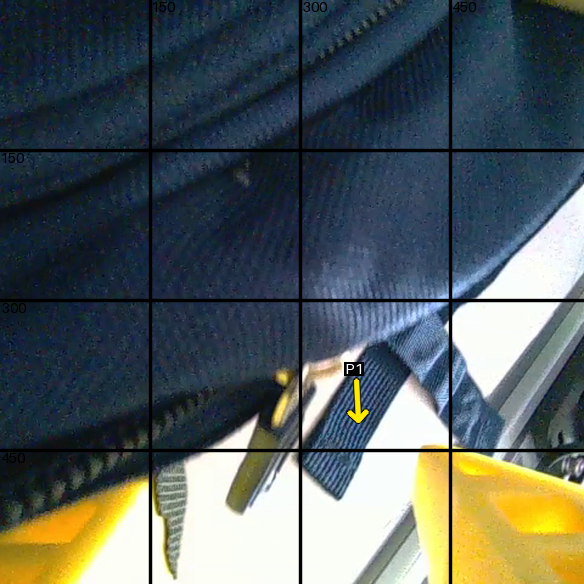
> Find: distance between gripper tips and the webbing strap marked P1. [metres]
0.076
